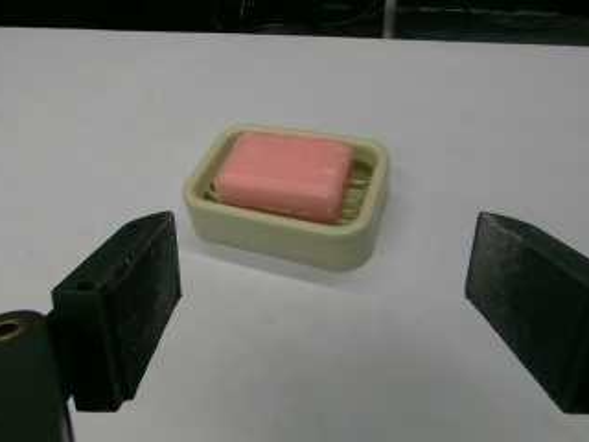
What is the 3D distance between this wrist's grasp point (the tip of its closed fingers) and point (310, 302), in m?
0.12

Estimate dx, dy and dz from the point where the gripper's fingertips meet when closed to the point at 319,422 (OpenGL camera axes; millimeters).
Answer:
(4, -89, -76)

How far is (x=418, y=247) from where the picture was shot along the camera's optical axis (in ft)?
0.80

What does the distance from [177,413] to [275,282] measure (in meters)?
0.09

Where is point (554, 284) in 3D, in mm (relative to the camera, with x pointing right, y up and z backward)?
(48, -12, -74)

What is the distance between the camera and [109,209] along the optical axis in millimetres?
296

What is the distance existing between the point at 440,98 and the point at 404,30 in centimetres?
167.8

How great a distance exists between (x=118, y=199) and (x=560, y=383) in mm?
295

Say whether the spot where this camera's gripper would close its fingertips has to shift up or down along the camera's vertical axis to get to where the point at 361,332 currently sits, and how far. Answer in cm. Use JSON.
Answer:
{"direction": "down", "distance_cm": 5.3}

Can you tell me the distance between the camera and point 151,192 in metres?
0.30

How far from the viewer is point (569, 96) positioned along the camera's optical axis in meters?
0.32

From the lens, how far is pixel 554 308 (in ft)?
0.24

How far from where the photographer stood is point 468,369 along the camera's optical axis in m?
0.20

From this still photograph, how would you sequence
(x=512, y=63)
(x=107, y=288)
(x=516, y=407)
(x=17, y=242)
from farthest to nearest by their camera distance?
1. (x=512, y=63)
2. (x=17, y=242)
3. (x=516, y=407)
4. (x=107, y=288)

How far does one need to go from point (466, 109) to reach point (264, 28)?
1758mm

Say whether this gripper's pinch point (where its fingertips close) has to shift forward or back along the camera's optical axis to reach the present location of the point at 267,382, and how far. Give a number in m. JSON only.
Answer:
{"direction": "forward", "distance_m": 0.090}

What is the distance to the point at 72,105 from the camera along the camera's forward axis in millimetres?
399

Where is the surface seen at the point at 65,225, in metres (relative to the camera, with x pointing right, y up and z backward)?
(-0.168, -0.003, -0.291)

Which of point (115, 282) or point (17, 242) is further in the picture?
point (17, 242)

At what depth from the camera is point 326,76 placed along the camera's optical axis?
1.246 feet

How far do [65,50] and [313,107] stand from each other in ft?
1.13

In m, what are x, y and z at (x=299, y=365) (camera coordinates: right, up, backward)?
(0.002, -0.075, -0.206)

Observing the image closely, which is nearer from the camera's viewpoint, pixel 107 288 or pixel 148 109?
pixel 107 288

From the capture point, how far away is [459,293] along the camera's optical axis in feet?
0.73

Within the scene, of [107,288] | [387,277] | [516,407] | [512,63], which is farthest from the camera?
[512,63]

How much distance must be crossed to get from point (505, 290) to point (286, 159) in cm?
16.9
